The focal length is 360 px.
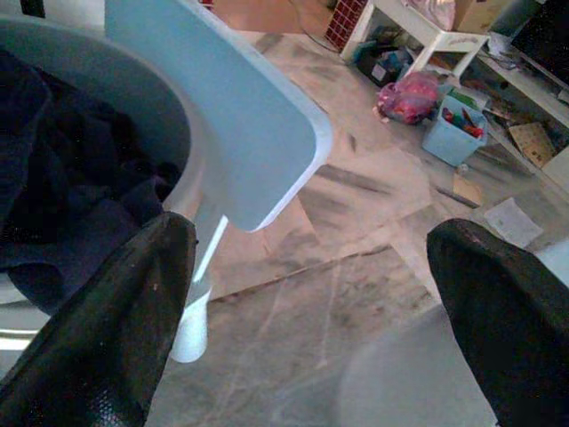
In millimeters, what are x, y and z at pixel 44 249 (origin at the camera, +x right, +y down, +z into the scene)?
(-146, 25, 214)

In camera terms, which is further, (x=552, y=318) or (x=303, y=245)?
(x=303, y=245)

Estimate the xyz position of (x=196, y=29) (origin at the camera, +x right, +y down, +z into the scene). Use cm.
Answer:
(-10.3, -20.7, 41.1)

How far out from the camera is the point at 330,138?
0.37 m

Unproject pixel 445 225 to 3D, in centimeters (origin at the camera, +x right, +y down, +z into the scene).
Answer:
(4.3, 0.4, 9.5)

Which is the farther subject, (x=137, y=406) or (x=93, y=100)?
(x=93, y=100)

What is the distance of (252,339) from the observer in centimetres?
88.9

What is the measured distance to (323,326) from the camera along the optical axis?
0.97 meters

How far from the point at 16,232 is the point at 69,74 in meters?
0.27

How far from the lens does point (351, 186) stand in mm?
1375

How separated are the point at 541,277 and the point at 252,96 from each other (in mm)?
362

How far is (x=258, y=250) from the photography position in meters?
1.05

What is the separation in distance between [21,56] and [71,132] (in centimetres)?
15.9

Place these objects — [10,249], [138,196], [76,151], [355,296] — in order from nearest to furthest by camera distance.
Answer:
[10,249]
[138,196]
[76,151]
[355,296]

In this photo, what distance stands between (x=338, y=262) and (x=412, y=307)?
267 mm

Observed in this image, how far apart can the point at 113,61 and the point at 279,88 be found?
8.41 inches

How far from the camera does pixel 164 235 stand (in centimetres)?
8.1

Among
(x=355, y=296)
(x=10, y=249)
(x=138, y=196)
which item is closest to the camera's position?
(x=10, y=249)

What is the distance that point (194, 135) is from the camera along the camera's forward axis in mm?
361

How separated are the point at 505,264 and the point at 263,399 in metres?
0.86

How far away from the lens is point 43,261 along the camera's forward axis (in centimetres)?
21.0

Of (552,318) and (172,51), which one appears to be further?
(172,51)

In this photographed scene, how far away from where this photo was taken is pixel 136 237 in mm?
78
